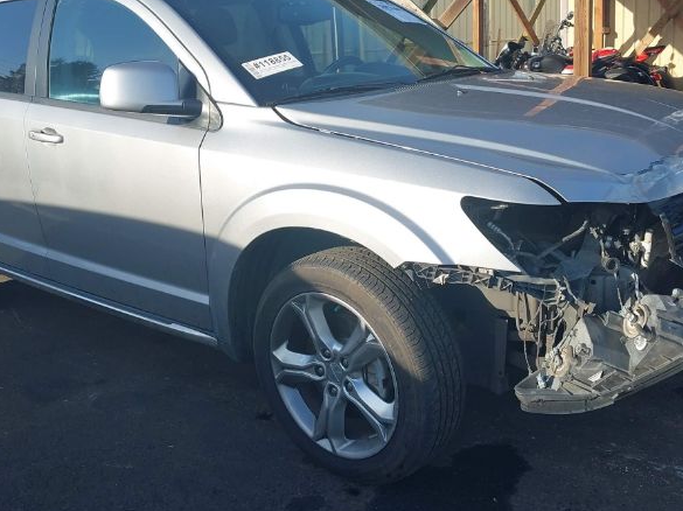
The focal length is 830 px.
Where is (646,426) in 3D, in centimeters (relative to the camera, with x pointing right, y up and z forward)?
(118, -66, 329)

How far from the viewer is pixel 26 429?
3504mm

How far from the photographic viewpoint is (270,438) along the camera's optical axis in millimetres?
3336

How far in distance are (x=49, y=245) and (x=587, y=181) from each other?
2593mm

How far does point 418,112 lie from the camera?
301cm

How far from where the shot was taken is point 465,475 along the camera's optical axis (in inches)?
118

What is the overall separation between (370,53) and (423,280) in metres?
1.41

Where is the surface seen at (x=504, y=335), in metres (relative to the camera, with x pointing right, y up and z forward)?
(0.52, -0.25, 2.69)

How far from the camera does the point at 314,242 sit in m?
3.07

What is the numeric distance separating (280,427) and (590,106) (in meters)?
1.73

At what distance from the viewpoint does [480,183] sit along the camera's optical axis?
8.18 ft

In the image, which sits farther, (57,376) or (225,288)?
(57,376)

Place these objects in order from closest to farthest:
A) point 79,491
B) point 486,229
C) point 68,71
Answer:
1. point 486,229
2. point 79,491
3. point 68,71

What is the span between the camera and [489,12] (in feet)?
74.3

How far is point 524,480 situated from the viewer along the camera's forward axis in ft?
9.73

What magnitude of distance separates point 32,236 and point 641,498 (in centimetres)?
293

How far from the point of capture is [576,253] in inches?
102

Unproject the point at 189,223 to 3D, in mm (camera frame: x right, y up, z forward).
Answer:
(-593, 126, 3239)

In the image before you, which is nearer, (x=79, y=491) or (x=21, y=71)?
(x=79, y=491)

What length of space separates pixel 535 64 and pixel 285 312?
8.99 meters

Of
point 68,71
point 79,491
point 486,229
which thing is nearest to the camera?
point 486,229

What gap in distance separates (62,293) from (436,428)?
2.11m

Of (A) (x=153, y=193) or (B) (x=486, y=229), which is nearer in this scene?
(B) (x=486, y=229)
